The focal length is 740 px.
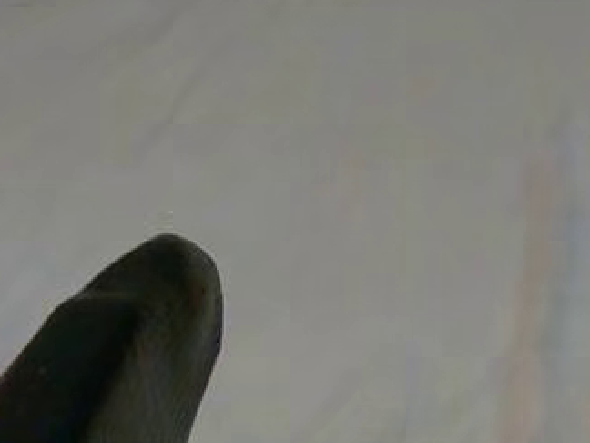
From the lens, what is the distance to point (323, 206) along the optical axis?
430mm

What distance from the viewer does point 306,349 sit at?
331 mm

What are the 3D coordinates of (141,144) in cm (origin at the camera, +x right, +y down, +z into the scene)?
(-10.2, -5.1, 52.1)

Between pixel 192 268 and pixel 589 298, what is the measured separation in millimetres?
279

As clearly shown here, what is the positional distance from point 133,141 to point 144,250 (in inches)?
17.38

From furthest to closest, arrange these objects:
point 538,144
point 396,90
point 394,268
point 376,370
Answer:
point 396,90
point 538,144
point 394,268
point 376,370

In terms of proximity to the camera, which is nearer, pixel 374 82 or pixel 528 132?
pixel 528 132

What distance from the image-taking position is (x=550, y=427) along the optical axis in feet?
0.902

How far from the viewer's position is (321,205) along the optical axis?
43.2 cm

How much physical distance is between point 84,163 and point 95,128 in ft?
0.164

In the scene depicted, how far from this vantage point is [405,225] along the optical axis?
0.405 metres

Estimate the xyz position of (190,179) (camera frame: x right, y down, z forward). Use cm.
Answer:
(-6.3, -2.6, 47.6)

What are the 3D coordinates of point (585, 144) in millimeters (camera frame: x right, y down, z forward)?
(184, -48, 450)

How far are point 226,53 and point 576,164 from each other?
13.19 inches

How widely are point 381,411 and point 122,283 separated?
0.737 feet

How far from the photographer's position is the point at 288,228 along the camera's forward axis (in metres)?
0.415

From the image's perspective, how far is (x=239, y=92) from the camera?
1.900ft

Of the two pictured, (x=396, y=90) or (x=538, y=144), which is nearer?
(x=538, y=144)

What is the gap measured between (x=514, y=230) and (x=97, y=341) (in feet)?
1.114

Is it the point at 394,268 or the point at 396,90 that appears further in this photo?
the point at 396,90

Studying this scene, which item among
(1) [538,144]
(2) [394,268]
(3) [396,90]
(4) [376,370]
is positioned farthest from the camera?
(3) [396,90]

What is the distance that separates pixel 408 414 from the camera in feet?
0.956

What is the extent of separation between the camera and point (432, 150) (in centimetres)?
47.1
